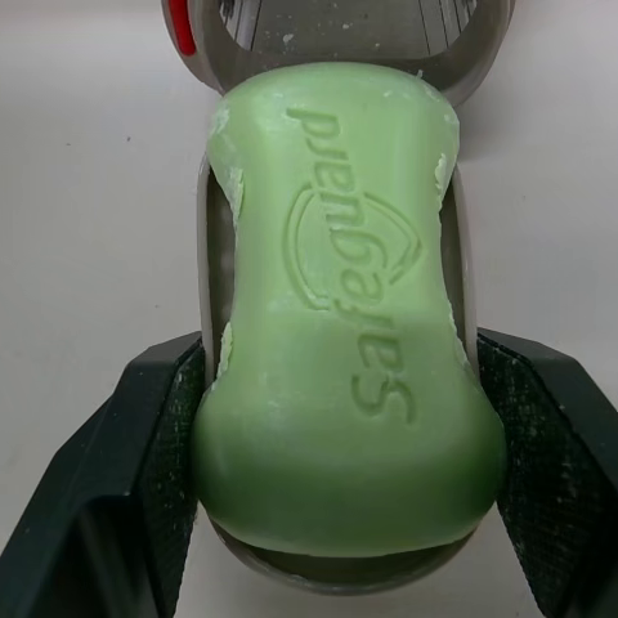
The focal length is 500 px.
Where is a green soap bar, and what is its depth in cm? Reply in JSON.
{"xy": [348, 437], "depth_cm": 7.0}
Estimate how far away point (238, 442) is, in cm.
7.2
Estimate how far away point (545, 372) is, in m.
0.073
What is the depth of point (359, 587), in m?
0.077
